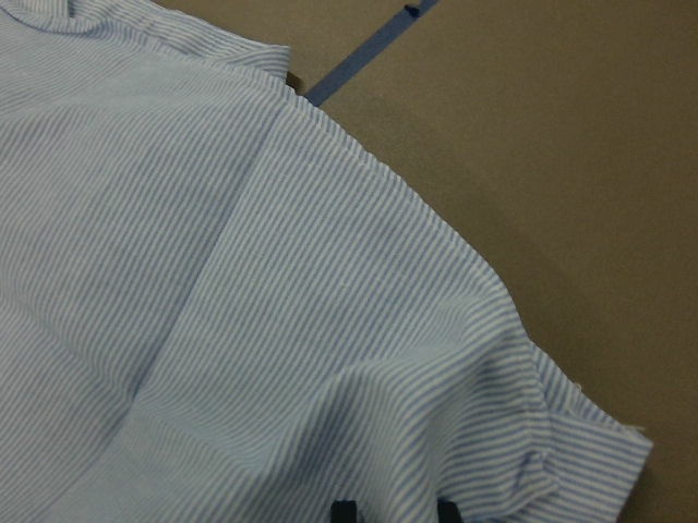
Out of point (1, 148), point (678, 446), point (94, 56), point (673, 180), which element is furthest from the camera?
point (94, 56)

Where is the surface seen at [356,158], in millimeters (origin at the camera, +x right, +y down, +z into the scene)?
(2, -36, 178)

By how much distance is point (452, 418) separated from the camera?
0.480 feet

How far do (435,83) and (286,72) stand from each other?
64 millimetres

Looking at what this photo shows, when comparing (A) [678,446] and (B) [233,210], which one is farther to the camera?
(B) [233,210]

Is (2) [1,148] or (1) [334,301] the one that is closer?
(1) [334,301]

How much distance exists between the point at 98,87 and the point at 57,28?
0.058 m

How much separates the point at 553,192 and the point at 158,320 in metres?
0.150

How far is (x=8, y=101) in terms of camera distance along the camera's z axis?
220 millimetres

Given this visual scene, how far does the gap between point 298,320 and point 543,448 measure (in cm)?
8.5

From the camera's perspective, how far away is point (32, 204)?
19.5 cm

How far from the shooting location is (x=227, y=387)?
171mm

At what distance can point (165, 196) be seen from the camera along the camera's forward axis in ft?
0.599

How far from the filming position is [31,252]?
0.189 metres

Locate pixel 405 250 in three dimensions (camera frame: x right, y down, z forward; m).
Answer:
(0.018, -0.003, 0.170)

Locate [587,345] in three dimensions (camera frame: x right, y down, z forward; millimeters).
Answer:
(77, 28, 165)

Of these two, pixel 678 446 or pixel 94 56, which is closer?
pixel 678 446

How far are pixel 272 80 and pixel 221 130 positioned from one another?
2.7 centimetres

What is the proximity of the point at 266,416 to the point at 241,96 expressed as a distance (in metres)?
0.115

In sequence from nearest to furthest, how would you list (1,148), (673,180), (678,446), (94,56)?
1. (678,446)
2. (673,180)
3. (1,148)
4. (94,56)

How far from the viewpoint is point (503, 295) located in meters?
0.155

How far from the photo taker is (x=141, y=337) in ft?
0.585

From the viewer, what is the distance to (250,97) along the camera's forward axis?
18.7cm
